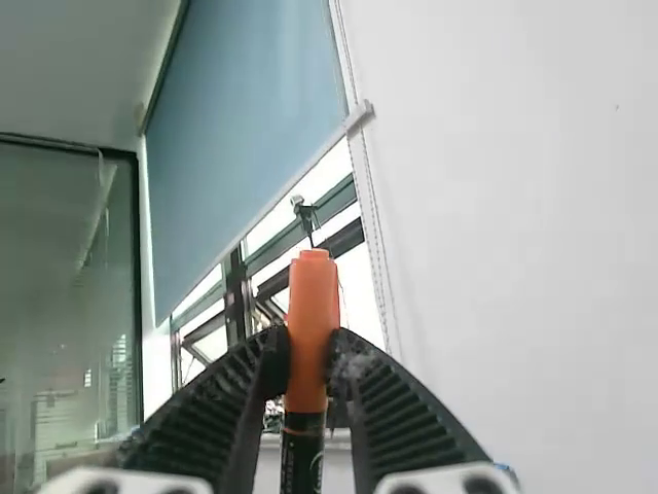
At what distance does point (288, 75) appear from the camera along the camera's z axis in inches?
43.63

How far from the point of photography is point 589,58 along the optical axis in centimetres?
50.1

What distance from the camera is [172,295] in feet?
6.44

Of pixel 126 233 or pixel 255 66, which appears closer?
pixel 255 66

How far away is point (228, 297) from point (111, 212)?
1228mm

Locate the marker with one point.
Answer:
[307, 310]

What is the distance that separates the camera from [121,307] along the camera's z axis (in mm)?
2440

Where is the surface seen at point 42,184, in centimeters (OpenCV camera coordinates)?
(-155.4, -32.8, 243.4)

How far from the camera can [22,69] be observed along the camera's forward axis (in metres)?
2.05

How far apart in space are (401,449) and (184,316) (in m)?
2.33

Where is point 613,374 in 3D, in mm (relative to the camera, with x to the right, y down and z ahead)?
(273, 126, 464)

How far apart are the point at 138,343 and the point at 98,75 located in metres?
1.33

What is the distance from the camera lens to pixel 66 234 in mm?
2423

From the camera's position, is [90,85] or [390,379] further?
[90,85]

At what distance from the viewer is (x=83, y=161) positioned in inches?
100.44

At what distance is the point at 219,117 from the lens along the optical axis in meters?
1.51

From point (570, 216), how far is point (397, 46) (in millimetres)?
434

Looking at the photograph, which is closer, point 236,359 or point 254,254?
point 236,359
